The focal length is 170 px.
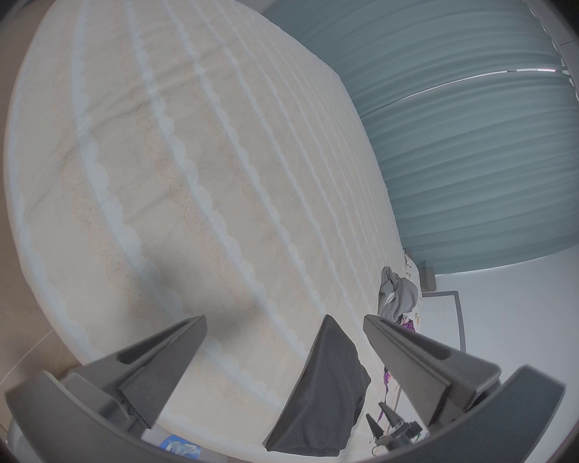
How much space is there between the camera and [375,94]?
3.617ft

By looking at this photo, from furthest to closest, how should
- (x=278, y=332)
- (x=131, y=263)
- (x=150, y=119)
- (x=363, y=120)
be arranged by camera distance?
1. (x=363, y=120)
2. (x=278, y=332)
3. (x=150, y=119)
4. (x=131, y=263)

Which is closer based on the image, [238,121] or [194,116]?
[194,116]

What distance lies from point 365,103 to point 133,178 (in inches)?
65.35

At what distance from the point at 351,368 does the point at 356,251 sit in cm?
27.0

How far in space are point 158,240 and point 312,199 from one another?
9.66 inches

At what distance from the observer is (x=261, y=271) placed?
7.65 inches

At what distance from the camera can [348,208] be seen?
431 millimetres

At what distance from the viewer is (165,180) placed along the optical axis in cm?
13.0

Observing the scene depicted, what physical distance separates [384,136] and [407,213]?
713mm

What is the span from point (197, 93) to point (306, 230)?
0.795 feet

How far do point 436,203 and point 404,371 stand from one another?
1.737 meters

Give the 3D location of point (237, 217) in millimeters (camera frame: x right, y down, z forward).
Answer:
(-56, -15, 183)

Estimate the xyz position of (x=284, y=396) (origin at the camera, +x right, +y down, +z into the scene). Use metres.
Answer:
(-0.006, 0.218, 0.176)

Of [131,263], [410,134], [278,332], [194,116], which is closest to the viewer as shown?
[131,263]

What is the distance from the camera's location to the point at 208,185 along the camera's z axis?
163mm

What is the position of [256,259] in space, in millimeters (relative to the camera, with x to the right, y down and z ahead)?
(-37, 32, 192)

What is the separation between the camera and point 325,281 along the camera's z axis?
0.955 ft

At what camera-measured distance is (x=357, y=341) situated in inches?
14.21

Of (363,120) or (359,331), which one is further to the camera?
(363,120)

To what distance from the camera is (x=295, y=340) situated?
0.212m

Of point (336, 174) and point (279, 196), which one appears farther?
point (336, 174)

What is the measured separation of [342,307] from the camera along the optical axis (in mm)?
324
